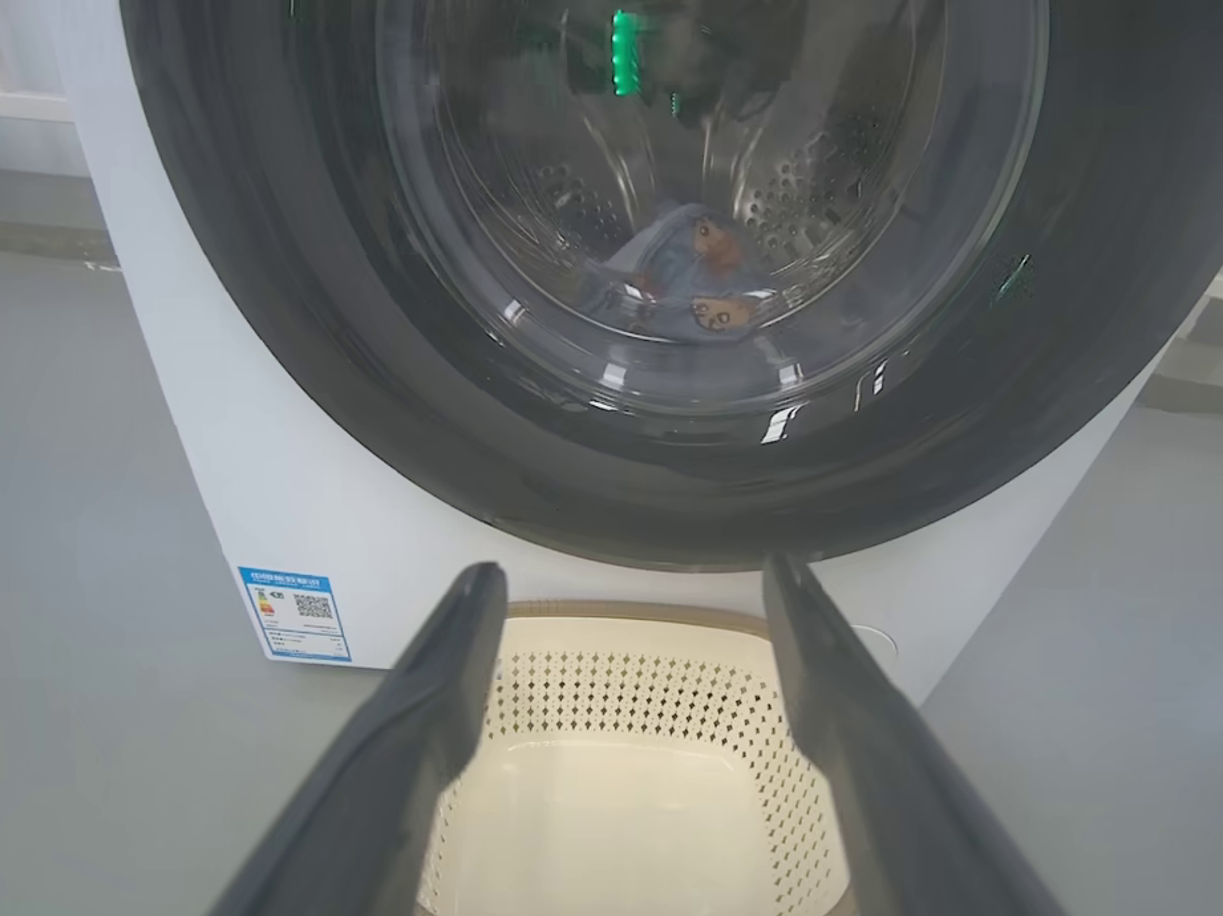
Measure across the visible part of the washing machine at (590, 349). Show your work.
Real span ≈ 52.9 cm
Opposite edges: (150, 349), (1159, 349)
Span in pixels = 1159 − 150 = 1009 px
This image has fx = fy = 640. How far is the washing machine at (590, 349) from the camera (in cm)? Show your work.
Depth = focal length × real span ÷ span in pixels = 640 × 52.9 ÷ 1009 = 33.6 cm
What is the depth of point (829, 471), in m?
0.355
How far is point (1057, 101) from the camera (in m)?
0.256
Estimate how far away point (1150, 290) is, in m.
0.281
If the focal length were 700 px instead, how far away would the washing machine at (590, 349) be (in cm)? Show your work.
Depth = focal length × real span ÷ span in pixels = 700 × 52.9 ÷ 1009 = 36.7 cm
